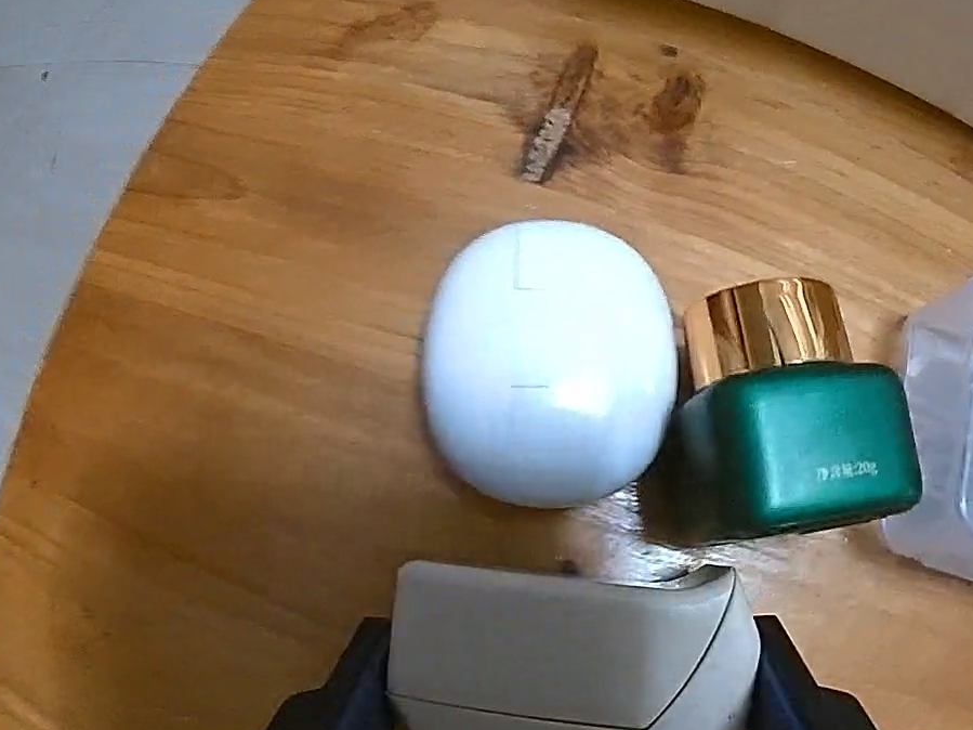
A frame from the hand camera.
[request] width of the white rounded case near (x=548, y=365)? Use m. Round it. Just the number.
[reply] 0.04
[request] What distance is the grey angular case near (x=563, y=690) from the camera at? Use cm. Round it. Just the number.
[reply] 10
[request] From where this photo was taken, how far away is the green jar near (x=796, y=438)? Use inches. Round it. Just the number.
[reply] 4
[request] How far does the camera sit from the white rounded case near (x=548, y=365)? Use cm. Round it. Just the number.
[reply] 10
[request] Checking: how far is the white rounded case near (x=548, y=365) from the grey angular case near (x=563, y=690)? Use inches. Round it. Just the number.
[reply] 2
